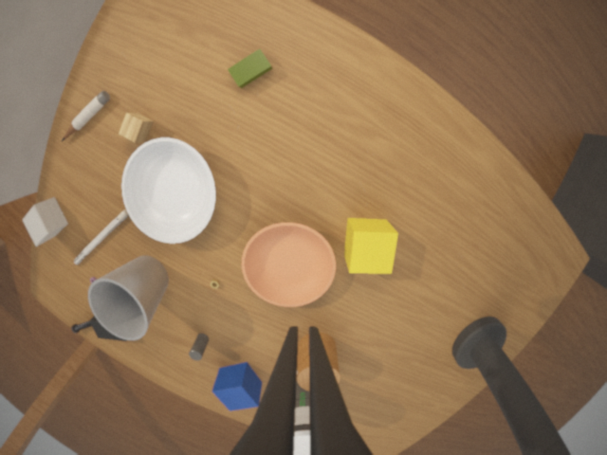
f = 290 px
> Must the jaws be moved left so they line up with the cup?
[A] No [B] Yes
B
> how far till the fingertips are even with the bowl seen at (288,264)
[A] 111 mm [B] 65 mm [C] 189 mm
C
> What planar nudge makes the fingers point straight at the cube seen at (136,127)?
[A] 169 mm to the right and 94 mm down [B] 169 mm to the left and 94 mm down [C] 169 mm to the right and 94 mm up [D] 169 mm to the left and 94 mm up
D
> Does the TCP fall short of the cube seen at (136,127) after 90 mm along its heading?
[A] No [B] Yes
B
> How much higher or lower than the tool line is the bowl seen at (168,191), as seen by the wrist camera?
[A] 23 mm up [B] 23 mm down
A
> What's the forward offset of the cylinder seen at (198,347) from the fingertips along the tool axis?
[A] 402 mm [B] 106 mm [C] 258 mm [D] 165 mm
D
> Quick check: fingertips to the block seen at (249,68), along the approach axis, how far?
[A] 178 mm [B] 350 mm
A
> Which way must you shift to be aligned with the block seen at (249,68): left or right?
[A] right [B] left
B
